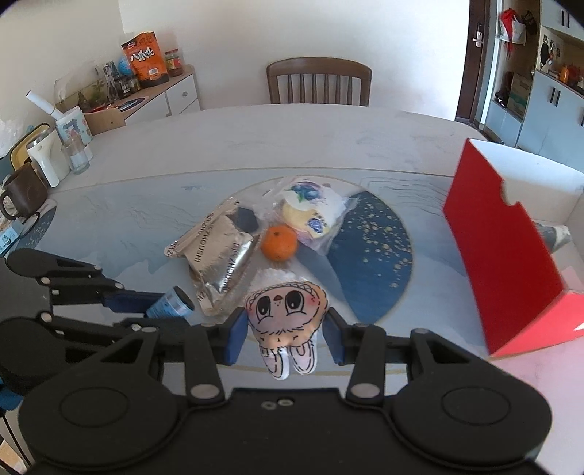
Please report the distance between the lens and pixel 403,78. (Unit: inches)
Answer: 39.2 in
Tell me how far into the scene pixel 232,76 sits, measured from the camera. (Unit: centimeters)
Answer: 108.2 cm
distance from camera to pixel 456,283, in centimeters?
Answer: 24.6 cm
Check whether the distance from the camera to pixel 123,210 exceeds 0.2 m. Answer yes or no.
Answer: Yes
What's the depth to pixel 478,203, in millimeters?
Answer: 230 mm
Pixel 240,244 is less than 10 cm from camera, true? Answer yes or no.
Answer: No
